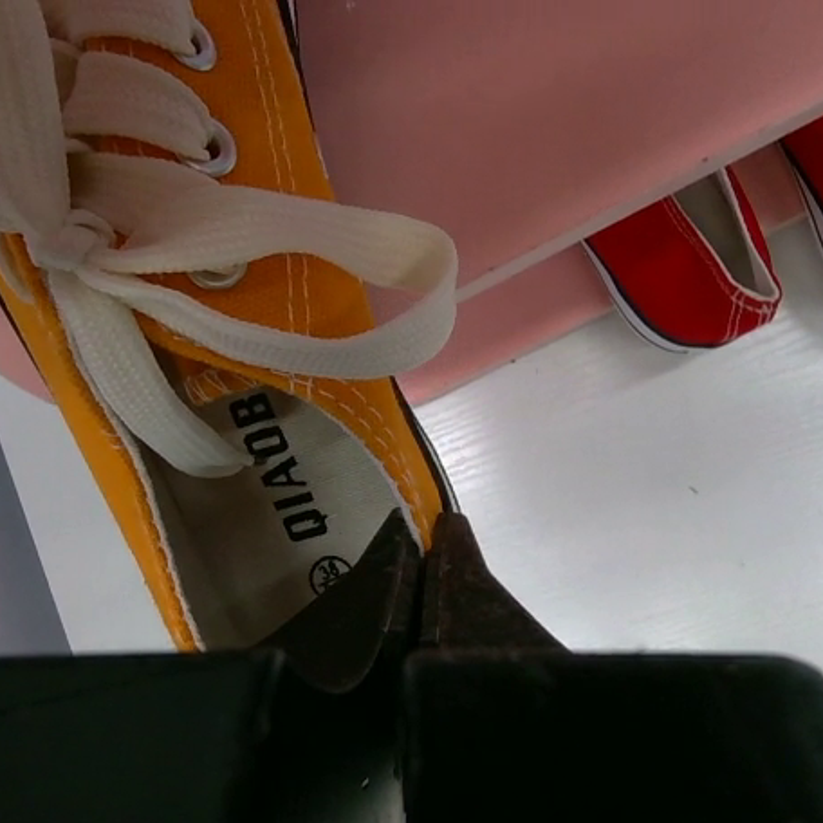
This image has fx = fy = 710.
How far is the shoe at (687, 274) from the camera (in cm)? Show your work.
Real size: about 6.6 cm
Opposite edges: (618, 309), (762, 237)
Size in the image = sqrt((762 - 618)^2 + (309 - 237)^2) = 161 px
Distance = focal length * real size / size in the image = 710 * 6.6 / 161 = 29.1 cm
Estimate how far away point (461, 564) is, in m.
0.11
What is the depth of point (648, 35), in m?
0.17
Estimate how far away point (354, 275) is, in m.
0.12
